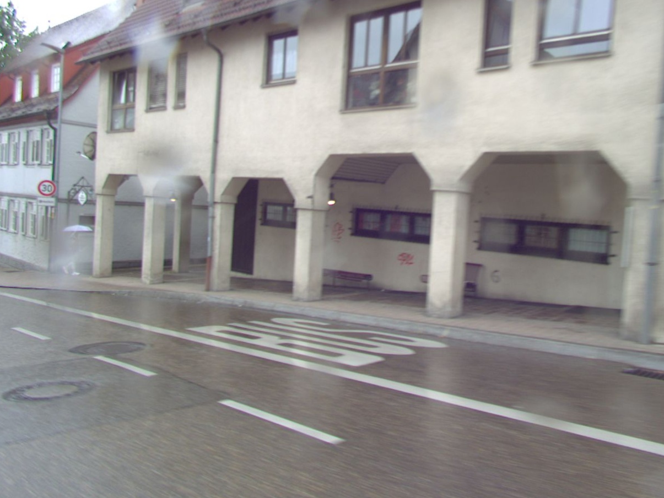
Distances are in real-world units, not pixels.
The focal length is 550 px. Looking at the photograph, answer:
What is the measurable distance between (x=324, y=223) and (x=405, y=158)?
231 cm

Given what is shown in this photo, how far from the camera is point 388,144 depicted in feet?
34.1

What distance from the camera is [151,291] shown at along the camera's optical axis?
1561 cm

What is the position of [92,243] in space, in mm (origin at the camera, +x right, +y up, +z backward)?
(-9435, 258, -22774)

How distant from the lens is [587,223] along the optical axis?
420 inches

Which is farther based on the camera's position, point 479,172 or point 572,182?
point 572,182

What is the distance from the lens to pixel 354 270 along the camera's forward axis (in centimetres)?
1516

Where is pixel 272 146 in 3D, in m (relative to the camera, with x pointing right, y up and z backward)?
(-1.37, 2.31, -12.87)

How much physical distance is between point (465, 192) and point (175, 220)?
14.8m

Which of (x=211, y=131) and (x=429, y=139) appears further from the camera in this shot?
(x=211, y=131)

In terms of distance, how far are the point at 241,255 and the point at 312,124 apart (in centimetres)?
772

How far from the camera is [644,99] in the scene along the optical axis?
23.6 ft

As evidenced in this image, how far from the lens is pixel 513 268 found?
38.9ft

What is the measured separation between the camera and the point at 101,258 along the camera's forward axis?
1946 centimetres

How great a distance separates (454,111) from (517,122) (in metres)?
1.26

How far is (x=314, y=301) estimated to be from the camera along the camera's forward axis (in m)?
12.3

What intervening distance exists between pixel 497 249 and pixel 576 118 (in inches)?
187

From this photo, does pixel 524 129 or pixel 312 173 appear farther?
pixel 312 173

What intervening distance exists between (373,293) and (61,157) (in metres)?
14.3

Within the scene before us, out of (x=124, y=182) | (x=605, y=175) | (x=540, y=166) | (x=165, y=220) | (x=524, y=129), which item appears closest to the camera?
(x=524, y=129)

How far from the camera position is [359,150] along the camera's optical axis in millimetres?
10956

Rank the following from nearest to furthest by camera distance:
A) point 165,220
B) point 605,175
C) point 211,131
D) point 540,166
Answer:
1. point 605,175
2. point 540,166
3. point 211,131
4. point 165,220

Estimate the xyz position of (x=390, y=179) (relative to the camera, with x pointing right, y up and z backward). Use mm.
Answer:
(1540, 1751, -14186)
